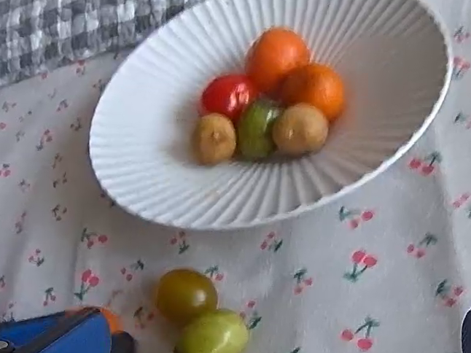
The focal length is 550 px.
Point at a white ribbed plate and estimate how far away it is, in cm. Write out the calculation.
Position in the image: (361, 26)
Edge pixels: (96, 174), (443, 25)
Span in the image = √((443 − 96)² + (174 − 25)²) = 378 px
Actual span ≈ 21.2 cm
Depth = focal length × actual span / span in the image = 550 × 21.2 / 378 = 30.8 cm
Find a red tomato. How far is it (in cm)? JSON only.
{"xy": [227, 95], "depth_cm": 31.3}
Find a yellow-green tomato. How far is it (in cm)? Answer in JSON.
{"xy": [211, 343], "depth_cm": 23.2}
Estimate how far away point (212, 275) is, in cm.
27.8
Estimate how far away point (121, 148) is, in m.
0.312
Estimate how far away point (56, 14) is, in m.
0.444
